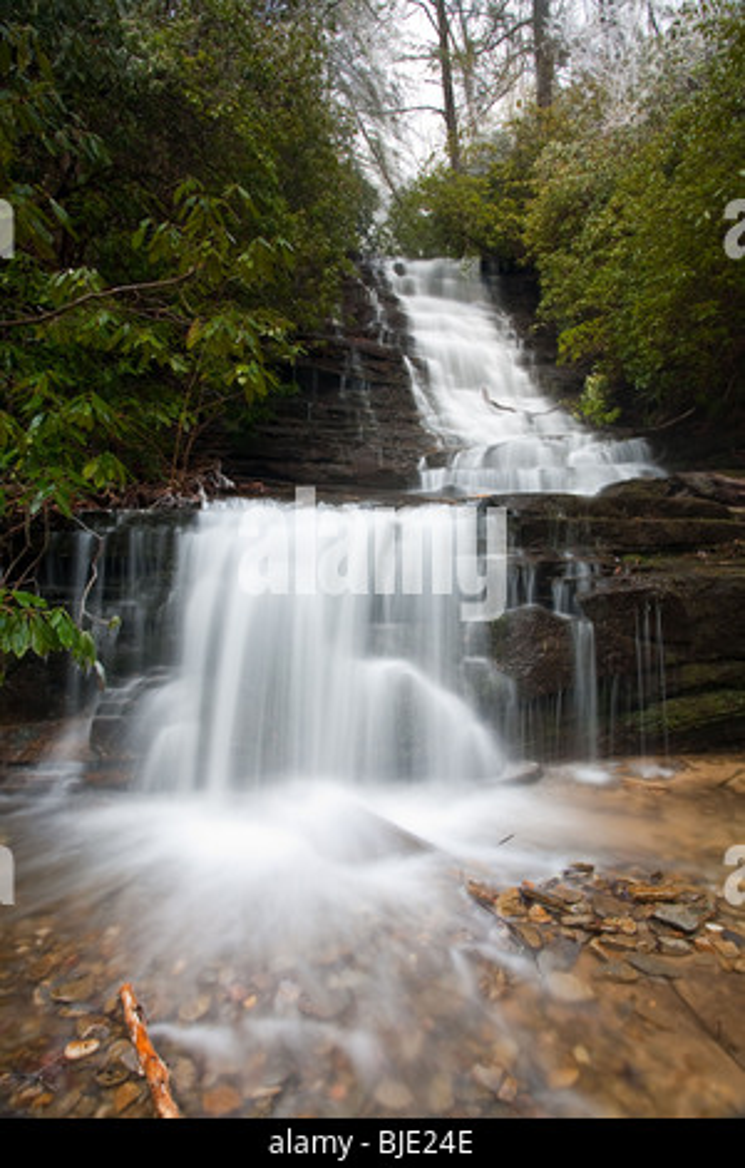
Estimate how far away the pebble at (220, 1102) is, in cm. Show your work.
Edge pixels: (201, 1099), (242, 1099)
Real size ~ 11.5 cm
Size in the image = 242 - 201 = 41 px
Focal length ~ 550 px
Depth = focal length * real size / size in the image = 550 * 11.5 / 41 = 154.3 cm
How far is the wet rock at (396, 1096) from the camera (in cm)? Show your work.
Edge pixels: (374, 1096), (413, 1096)
Real size ~ 11.0 cm
Size in the image = 413 - 374 = 39 px
Depth = focal length * real size / size in the image = 550 * 11.0 / 39 = 155.1 cm
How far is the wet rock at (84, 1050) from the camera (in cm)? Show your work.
Edge pixels: (63, 1052), (100, 1046)
Real size ~ 11.4 cm
Size in the image = sqrt((100 - 63)**2 + (1052 - 1046)**2) = 37 px
Depth = focal length * real size / size in the image = 550 * 11.4 / 37 = 169.5 cm
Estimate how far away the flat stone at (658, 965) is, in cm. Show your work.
Edge pixels: (628, 962), (681, 970)
Real size ~ 19.7 cm
Size in the image = sqrt((681 - 628)**2 + (970 - 962)**2) = 54 px
Depth = focal length * real size / size in the image = 550 * 19.7 / 54 = 200.6 cm
